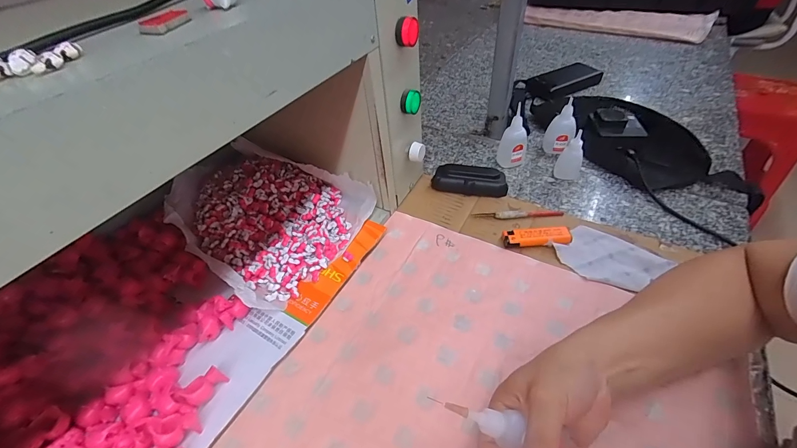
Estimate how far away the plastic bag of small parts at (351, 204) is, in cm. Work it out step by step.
Edge pixels: (368, 182), (246, 305)
Actual span parallel to the image plane ≈ 23.1 cm
Apparent span = √((368 - 246)² + (305 - 182)²) = 173 px
Focal length ≈ 350 px
Distance from the camera = focal length × actual span / apparent span = 350 × 23.1 / 173 = 46.7 cm
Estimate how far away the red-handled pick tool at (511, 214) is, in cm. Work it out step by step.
Edge pixels: (474, 216), (562, 211)
Actual span parallel to the image plane ≈ 12.0 cm
Apparent span = √((562 - 474)² + (216 - 211)²) = 88 px
Distance from the camera = focal length × actual span / apparent span = 350 × 12.0 / 88 = 47.7 cm
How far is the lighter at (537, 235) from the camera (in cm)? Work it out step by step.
Edge pixels: (502, 239), (571, 235)
Actual span parallel to the image plane ≈ 8.7 cm
Apparent span = √((571 - 502)² + (239 - 235)²) = 69 px
Distance from the camera = focal length × actual span / apparent span = 350 × 8.7 / 69 = 44.1 cm
